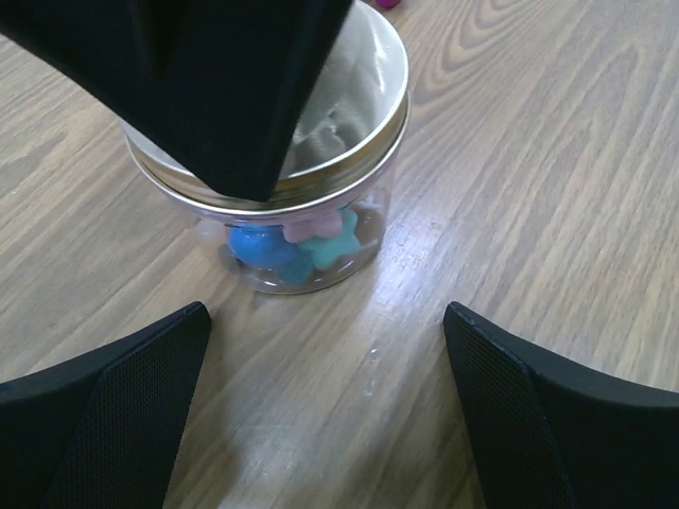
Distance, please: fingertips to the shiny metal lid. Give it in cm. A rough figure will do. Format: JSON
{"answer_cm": 7}

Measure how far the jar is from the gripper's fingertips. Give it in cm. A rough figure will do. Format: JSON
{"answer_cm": 3}

